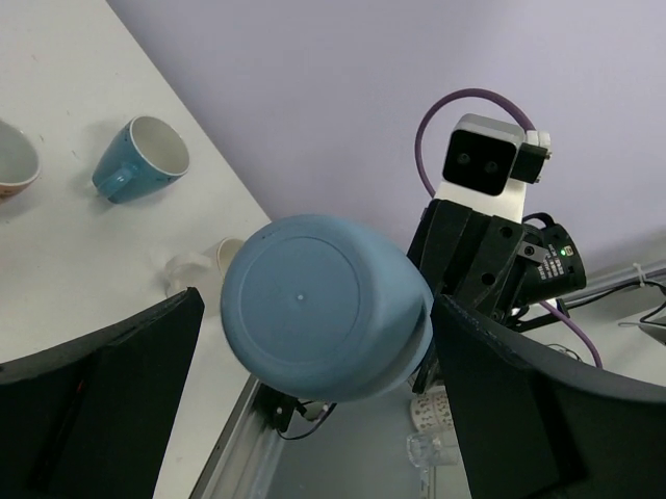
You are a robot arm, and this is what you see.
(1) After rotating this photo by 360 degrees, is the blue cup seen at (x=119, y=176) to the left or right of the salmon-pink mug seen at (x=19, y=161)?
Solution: Right
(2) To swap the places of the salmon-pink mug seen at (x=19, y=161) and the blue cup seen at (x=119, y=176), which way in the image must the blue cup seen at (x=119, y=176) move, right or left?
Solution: Left
